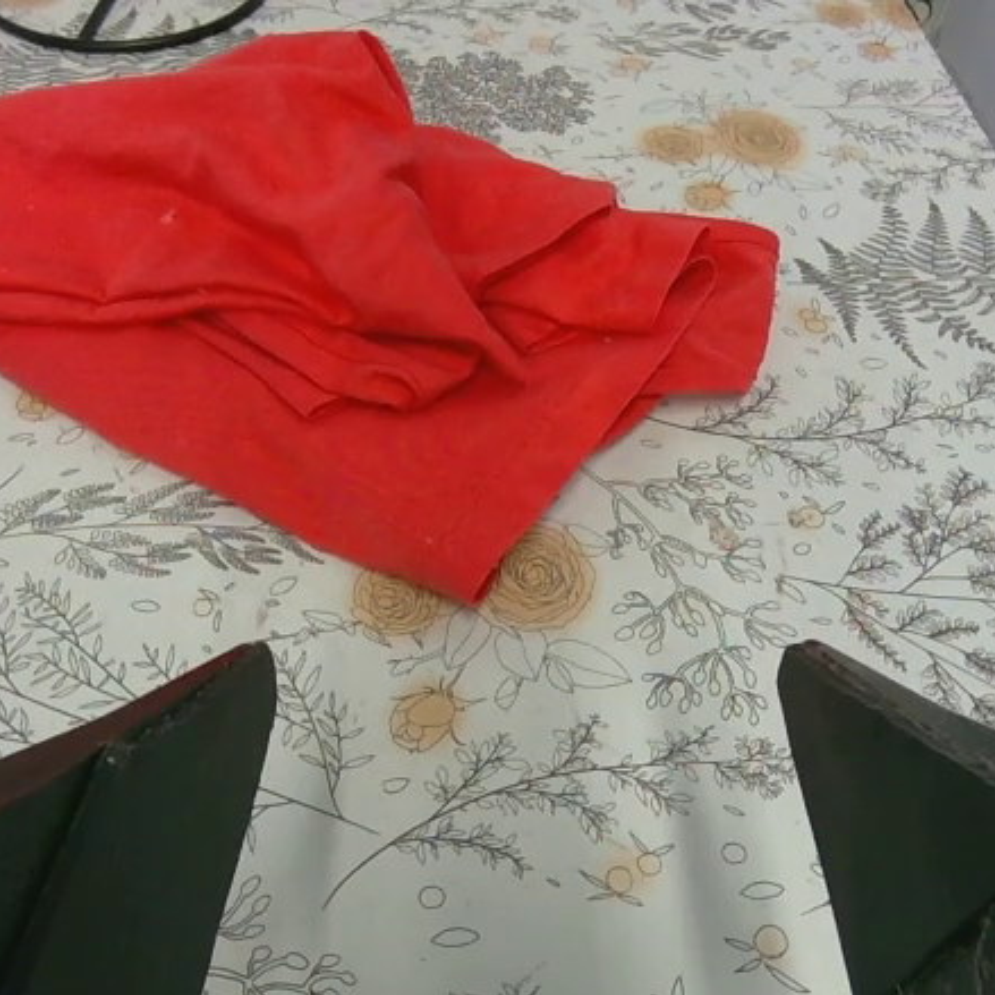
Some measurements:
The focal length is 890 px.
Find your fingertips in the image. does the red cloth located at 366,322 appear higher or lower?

higher

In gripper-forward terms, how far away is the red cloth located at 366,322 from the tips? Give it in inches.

6.3 in

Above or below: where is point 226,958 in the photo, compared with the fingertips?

below

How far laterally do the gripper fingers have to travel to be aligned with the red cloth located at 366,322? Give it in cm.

5.4 cm to the left

